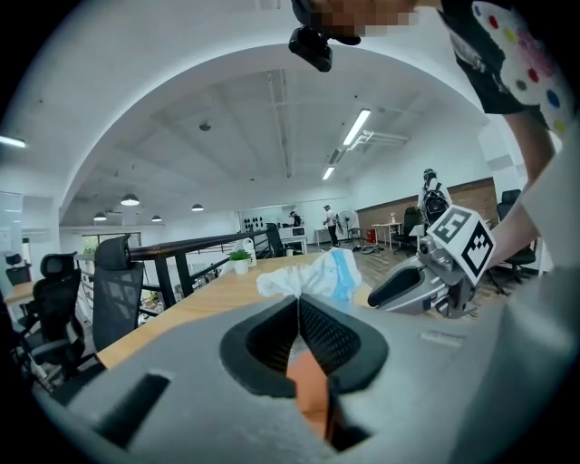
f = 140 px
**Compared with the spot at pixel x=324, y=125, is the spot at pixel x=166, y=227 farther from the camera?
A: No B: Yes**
B

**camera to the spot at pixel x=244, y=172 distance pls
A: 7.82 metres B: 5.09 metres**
B

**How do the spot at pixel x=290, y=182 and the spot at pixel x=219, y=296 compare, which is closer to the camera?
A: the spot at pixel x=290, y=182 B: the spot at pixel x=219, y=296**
B

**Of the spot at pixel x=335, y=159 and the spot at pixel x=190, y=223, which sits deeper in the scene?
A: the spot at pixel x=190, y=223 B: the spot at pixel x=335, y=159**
A

